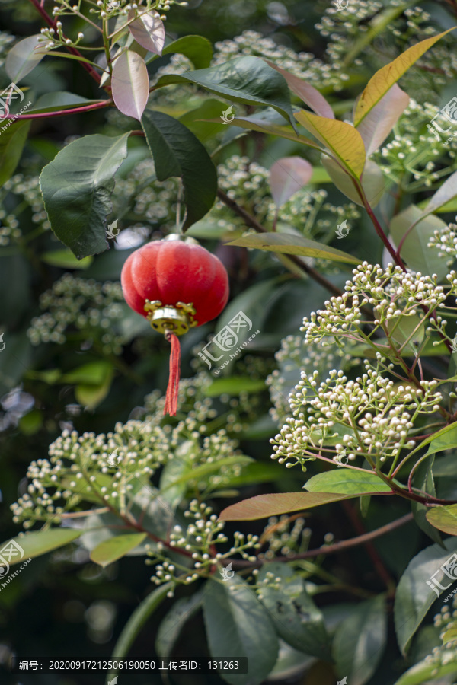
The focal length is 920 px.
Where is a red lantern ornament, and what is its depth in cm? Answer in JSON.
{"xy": [175, 294], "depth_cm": 49.5}
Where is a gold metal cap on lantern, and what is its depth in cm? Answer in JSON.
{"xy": [170, 317], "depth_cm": 50.0}
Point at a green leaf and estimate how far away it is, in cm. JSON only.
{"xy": [277, 504], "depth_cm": 44.0}
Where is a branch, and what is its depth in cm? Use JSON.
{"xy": [327, 547], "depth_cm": 60.8}
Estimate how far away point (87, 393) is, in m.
0.781
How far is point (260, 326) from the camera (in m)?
0.679
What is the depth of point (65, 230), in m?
0.467
